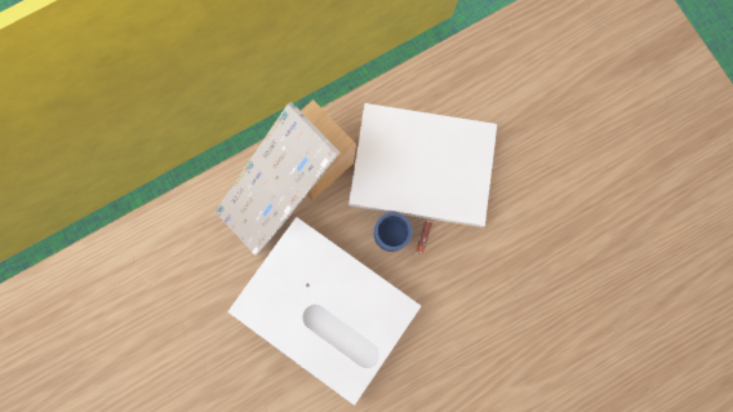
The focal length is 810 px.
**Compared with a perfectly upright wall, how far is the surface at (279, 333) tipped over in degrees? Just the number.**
90

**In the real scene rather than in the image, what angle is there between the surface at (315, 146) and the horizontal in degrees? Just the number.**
51

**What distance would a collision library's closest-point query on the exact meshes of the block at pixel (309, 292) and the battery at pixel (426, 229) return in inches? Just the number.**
2.3

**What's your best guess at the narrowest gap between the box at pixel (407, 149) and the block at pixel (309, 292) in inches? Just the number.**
2.3

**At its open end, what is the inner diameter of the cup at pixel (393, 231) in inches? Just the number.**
1.6

